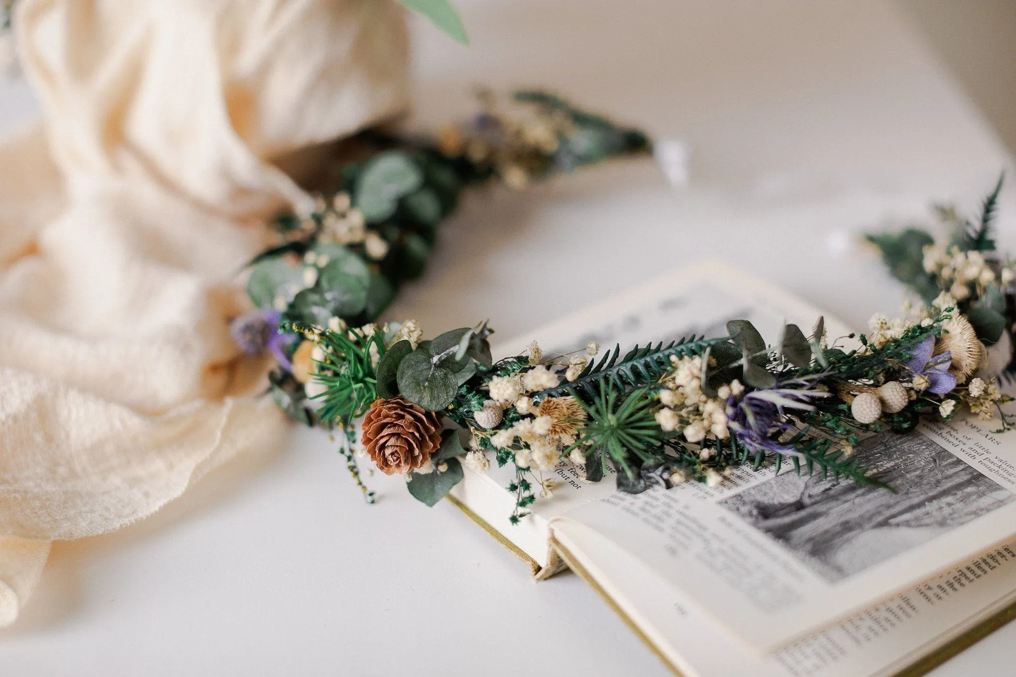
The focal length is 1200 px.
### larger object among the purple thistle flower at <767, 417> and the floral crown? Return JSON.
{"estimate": "floral crown"}

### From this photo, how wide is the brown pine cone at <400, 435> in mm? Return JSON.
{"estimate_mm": 22}

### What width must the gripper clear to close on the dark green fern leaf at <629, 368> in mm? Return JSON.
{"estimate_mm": 12}

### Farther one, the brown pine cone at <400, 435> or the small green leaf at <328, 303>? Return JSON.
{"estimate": "small green leaf"}

